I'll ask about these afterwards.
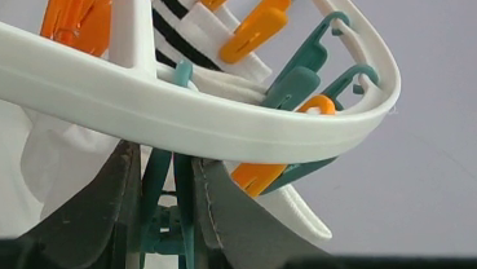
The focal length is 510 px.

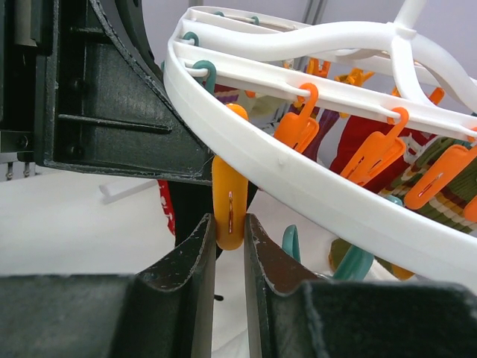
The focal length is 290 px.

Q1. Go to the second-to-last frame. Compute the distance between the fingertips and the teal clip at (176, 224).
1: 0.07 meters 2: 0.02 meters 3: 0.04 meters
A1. 2

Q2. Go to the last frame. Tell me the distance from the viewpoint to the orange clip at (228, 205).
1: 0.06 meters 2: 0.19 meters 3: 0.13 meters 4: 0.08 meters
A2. 3

